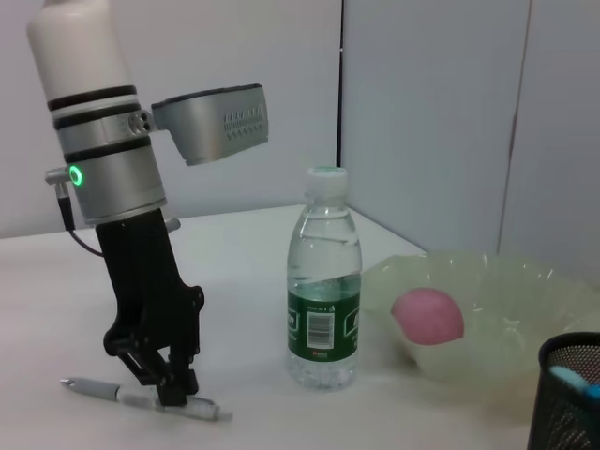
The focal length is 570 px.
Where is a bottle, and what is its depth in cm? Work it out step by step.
Position in the image: (323, 300)
Opposite edges: (323, 388), (325, 168)
Apparent size = √((325 - 323)² + (388 - 168)²) = 220 px
True size ≈ 18.2 cm
Depth = focal length × true size / apparent size = 570 × 18.2 / 220 = 47.2 cm
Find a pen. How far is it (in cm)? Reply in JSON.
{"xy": [95, 386], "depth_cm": 45.9}
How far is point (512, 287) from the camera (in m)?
0.580
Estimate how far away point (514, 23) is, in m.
0.577
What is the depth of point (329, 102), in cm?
93.9
